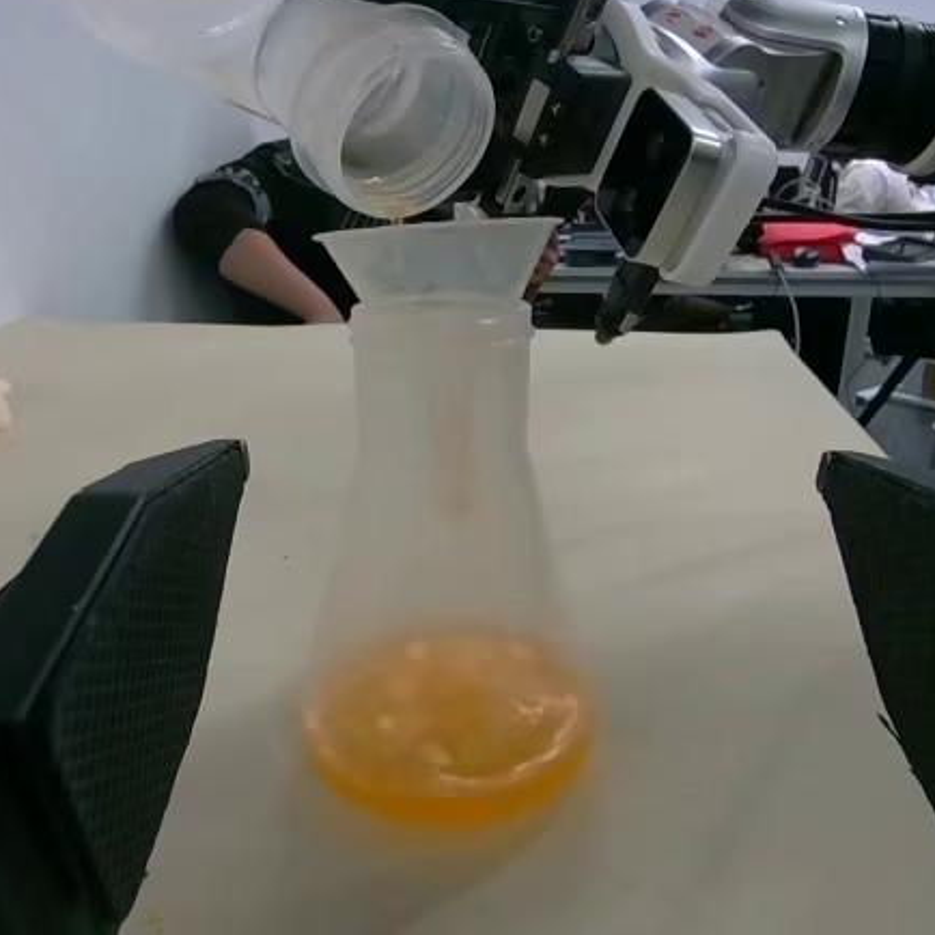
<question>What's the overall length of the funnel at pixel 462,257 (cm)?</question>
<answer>4.4 centimetres</answer>
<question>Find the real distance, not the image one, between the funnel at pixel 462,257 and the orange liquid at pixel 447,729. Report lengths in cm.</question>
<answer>12.8 centimetres</answer>
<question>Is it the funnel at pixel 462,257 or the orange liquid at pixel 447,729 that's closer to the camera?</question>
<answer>the funnel</answer>
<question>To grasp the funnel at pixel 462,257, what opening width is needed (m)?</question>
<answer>0.015 metres</answer>
